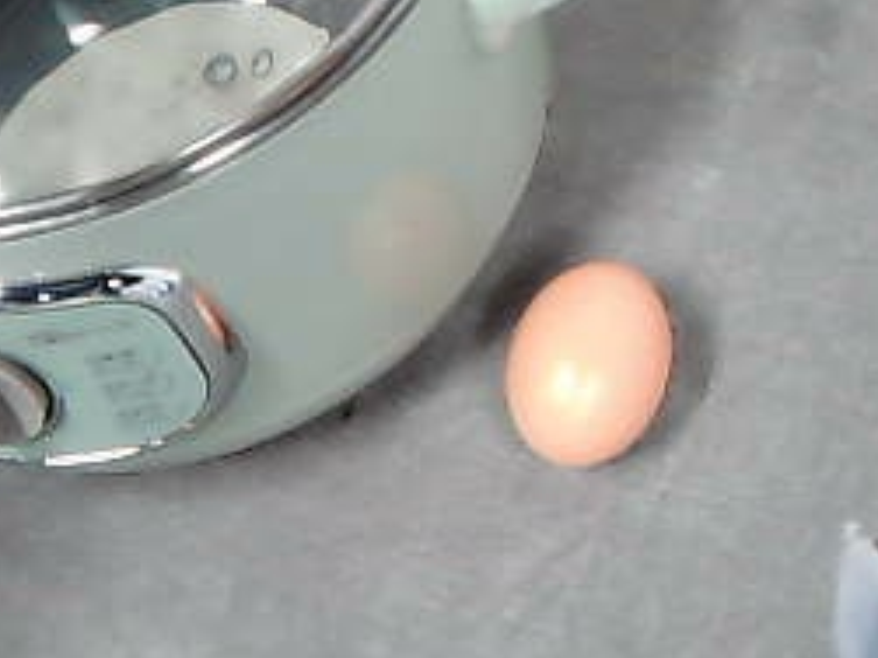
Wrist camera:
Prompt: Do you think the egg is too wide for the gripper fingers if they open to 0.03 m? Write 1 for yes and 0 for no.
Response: 1

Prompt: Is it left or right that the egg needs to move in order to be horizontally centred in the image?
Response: left

